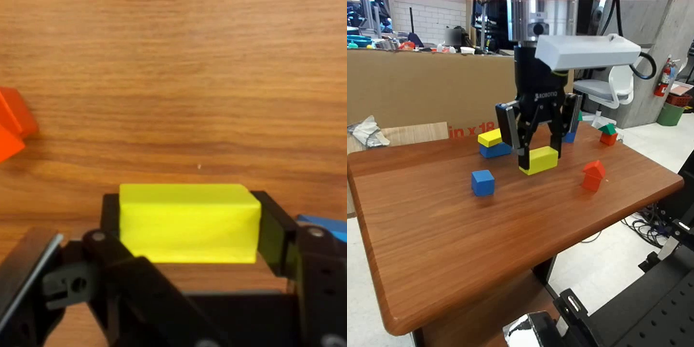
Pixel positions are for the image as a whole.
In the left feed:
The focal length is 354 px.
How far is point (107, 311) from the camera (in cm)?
10.5
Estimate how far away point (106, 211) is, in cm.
14.2
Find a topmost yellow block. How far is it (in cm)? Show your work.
Pixel: (190, 234)
Edge pixels: (190, 263), (190, 184)
Size in pixels = 263 - 184 = 79 px
True size ~ 3.8 cm
Depth = focal length * true size / size in pixels = 354 * 3.8 / 79 = 17.0 cm
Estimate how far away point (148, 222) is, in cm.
15.5
